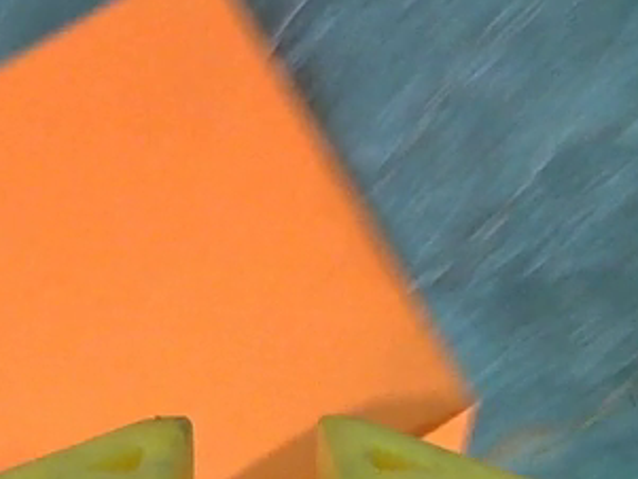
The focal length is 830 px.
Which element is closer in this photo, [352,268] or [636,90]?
[636,90]

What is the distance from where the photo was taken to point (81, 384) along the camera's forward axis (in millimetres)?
154

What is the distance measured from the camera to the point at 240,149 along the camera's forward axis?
16.0 centimetres

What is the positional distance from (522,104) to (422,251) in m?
0.03

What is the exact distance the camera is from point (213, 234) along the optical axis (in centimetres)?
15.9

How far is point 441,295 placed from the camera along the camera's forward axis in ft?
0.51

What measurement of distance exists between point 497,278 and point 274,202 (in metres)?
0.04

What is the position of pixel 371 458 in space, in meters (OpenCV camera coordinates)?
(0.005, 0.021, 0.083)

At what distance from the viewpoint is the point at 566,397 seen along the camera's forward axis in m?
0.15

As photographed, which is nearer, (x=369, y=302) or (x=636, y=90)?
(x=636, y=90)

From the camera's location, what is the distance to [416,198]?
0.513 ft

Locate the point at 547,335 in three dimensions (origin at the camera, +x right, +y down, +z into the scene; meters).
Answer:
(0.039, 0.016, 0.147)

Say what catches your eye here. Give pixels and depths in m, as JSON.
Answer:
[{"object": "paper", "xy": [100, 259], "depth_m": 0.155}]

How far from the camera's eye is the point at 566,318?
0.14 metres

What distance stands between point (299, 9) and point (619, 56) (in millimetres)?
62

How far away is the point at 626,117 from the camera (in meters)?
0.14

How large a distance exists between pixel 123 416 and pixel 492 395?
0.07 metres
